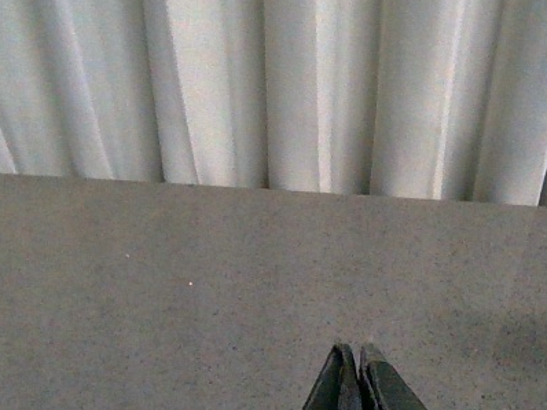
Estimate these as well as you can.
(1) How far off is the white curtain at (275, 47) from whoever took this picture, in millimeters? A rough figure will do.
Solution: 602 mm
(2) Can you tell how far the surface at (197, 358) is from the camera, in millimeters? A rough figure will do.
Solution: 439 mm
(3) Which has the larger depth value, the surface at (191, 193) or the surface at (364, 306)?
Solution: the surface at (191, 193)
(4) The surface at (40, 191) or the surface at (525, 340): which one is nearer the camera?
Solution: the surface at (525, 340)
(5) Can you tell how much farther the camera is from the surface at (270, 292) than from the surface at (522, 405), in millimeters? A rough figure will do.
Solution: 130 mm
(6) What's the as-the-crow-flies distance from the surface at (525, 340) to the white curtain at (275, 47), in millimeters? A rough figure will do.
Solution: 386 mm
